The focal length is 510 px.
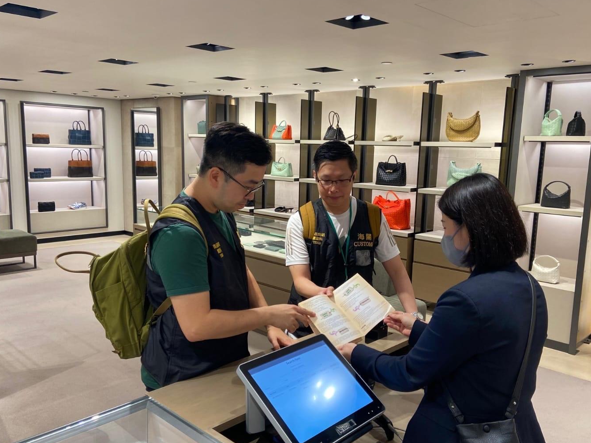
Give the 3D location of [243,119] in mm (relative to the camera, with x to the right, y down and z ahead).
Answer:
(-842, -1667, 8421)

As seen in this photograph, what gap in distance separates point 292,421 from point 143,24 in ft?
9.69

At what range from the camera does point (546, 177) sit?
5.00 metres

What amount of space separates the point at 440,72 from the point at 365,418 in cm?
441

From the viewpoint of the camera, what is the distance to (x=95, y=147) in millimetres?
9485

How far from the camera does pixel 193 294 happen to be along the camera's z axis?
54.7 inches

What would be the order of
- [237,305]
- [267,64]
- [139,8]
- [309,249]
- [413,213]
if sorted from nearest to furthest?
[237,305] → [309,249] → [139,8] → [267,64] → [413,213]

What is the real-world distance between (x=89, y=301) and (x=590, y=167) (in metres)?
5.15

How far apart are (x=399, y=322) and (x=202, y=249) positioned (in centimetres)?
72

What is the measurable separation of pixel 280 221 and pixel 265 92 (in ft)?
9.89

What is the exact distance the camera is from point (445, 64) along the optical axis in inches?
176

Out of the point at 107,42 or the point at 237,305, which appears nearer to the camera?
the point at 237,305

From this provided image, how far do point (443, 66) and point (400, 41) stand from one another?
3.86 ft

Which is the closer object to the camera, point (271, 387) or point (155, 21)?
point (271, 387)

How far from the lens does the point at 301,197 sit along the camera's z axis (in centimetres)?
707

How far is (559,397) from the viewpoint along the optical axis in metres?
3.71

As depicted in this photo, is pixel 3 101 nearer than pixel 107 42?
No

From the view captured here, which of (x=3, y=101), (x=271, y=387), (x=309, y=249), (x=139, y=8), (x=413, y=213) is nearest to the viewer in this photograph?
(x=271, y=387)

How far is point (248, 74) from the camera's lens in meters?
5.57

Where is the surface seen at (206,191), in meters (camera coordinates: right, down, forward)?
(-0.27, -0.09, 1.56)

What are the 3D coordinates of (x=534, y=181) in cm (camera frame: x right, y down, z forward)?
(236, -40, 502)

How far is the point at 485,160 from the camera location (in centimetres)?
562

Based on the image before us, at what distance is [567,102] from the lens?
4819 mm
